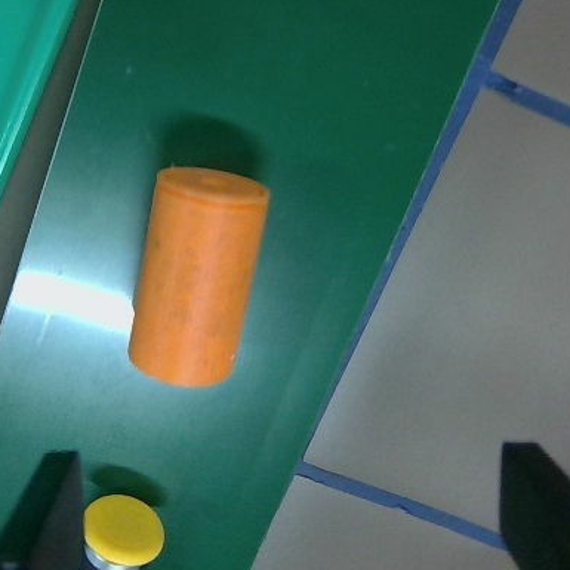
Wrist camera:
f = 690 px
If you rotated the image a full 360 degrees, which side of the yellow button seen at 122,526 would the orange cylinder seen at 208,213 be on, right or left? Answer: right
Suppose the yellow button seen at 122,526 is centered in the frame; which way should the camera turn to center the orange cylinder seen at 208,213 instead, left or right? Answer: right
